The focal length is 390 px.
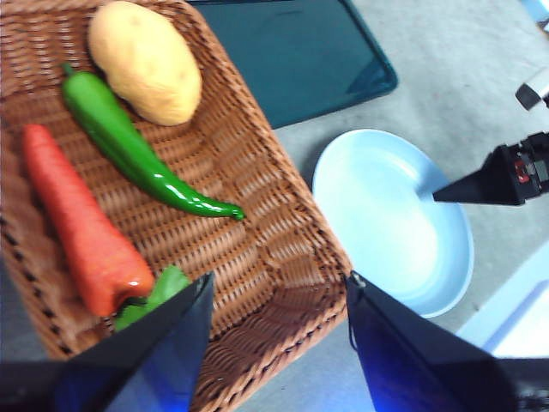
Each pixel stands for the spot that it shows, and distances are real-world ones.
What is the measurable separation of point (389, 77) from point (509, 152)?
0.640 ft

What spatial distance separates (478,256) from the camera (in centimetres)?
46.4

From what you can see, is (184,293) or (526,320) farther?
(526,320)

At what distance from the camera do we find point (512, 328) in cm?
44.6

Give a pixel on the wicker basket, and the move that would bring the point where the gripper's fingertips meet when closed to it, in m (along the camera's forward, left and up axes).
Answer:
[265, 258], offset (0.196, 0.013, -0.017)

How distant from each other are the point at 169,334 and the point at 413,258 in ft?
1.235

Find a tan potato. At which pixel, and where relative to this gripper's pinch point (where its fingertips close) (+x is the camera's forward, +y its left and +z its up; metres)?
(146, 61), offset (0.142, 0.094, 0.129)

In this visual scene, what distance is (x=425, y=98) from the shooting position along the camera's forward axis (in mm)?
536

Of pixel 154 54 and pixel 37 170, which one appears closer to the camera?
pixel 37 170

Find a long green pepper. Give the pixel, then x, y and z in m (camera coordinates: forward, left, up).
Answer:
(137, 155), at (0.281, 0.103, 0.037)

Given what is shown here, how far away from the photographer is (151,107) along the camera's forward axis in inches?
11.55

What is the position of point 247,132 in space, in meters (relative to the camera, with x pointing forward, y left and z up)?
(0.318, 0.027, 0.060)

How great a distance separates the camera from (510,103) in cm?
63.4

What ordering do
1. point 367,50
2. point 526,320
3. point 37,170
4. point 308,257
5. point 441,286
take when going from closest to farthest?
point 37,170, point 308,257, point 441,286, point 526,320, point 367,50

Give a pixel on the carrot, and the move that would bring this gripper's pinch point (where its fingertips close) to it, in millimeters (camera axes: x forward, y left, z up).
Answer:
[77,227], offset (109, 125, 14)

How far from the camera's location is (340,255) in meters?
0.296

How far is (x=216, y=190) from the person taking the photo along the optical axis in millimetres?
332

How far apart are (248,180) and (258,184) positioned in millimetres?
11

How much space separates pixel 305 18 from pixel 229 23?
11.2 cm

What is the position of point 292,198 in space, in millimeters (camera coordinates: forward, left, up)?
(307, -9, 6)

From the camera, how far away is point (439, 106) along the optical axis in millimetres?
544
